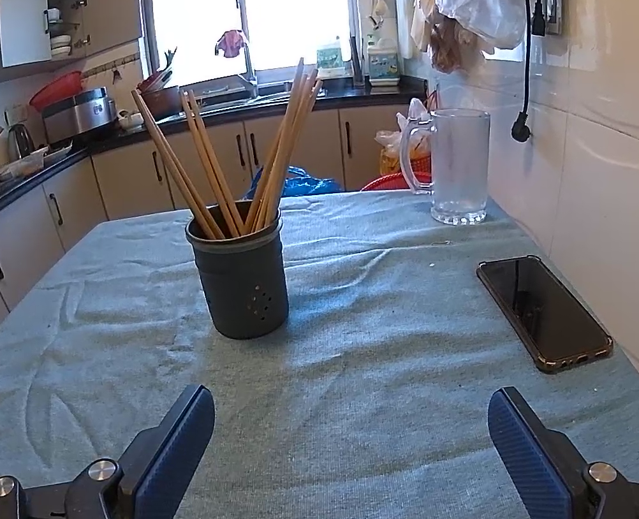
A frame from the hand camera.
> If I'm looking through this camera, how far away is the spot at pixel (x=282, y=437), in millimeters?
246 mm
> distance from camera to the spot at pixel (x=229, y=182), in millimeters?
1557 mm
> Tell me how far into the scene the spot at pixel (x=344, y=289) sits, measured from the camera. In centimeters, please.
39.7 cm
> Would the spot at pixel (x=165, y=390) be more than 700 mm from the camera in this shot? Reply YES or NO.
NO
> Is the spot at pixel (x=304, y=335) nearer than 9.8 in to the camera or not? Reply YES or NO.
NO
